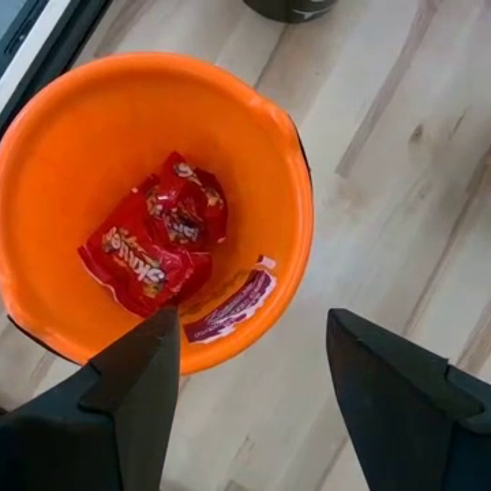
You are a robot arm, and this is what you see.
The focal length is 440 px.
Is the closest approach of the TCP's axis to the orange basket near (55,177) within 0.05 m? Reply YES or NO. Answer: NO
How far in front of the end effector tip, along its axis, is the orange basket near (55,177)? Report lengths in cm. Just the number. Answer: 15.8
